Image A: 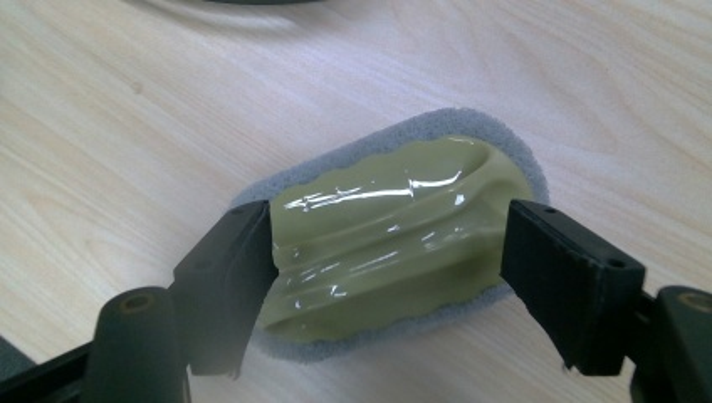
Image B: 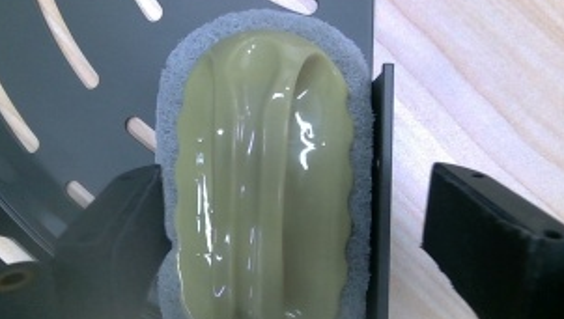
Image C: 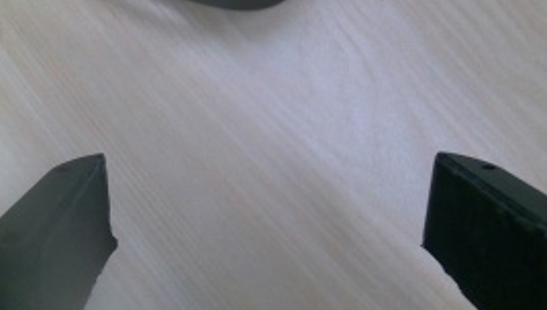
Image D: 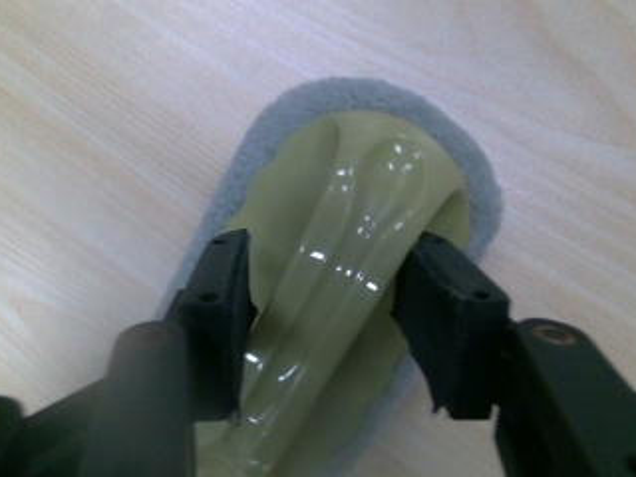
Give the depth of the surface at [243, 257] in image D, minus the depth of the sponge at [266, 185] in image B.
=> -2.6 cm
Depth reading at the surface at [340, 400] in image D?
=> 12.2 cm
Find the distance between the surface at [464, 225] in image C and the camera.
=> 9.0 cm
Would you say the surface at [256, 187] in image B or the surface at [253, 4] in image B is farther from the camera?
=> The surface at [253, 4] in image B
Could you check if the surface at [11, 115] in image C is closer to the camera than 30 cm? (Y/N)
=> Y
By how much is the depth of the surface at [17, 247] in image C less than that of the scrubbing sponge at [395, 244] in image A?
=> 5.5 cm
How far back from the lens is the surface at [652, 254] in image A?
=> 15.3 cm
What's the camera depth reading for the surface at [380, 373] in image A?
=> 16.8 cm
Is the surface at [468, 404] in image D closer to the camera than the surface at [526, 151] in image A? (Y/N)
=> Y
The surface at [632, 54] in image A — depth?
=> 15.3 cm
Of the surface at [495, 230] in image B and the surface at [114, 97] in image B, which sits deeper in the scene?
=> The surface at [114, 97] in image B
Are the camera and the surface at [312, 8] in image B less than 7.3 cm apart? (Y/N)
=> N
